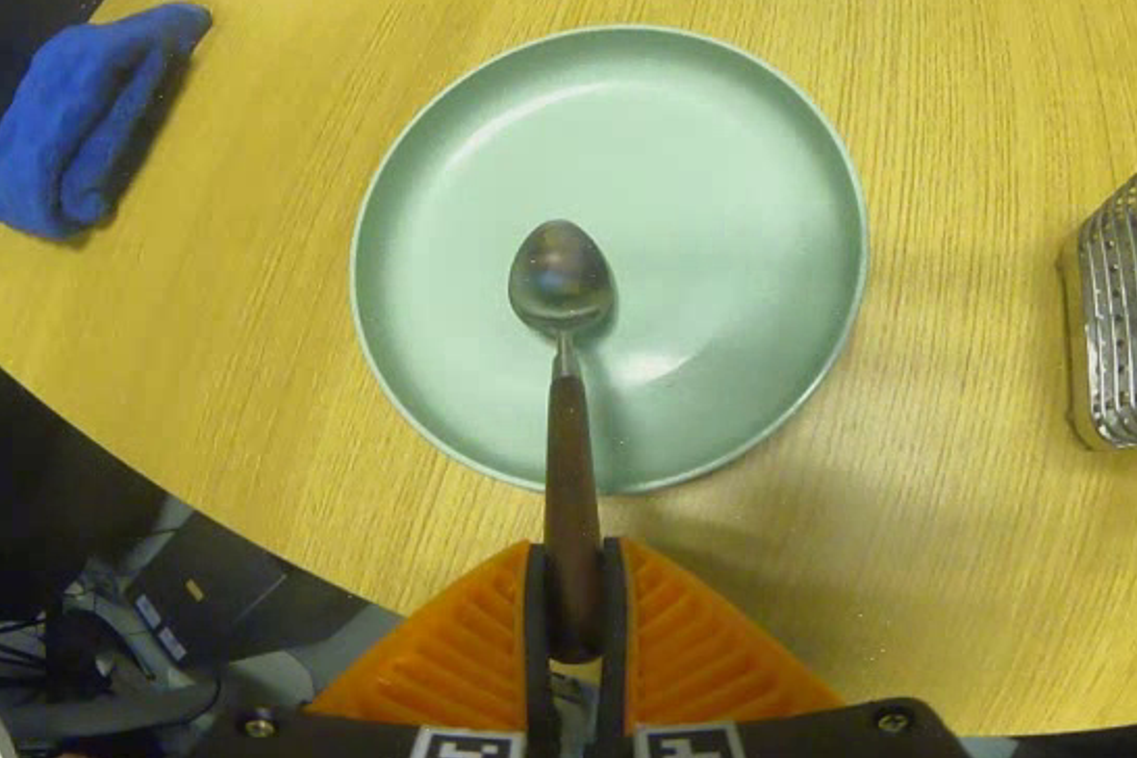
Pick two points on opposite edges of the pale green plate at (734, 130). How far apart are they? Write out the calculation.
Actual size ~ 19.7 cm
Opposite edges: (350, 260), (867, 260)
Apparent size = 867 - 350 = 517 px
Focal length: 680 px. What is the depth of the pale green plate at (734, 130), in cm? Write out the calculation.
Depth = focal length * actual size / apparent size = 680 * 19.7 / 517 = 25.9 cm
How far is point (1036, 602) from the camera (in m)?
0.17
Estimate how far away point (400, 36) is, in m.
0.36
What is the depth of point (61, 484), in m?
0.81
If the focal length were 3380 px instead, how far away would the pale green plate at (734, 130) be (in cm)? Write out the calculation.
Depth = focal length * actual size / apparent size = 3380 * 19.7 / 517 = 128.8 cm
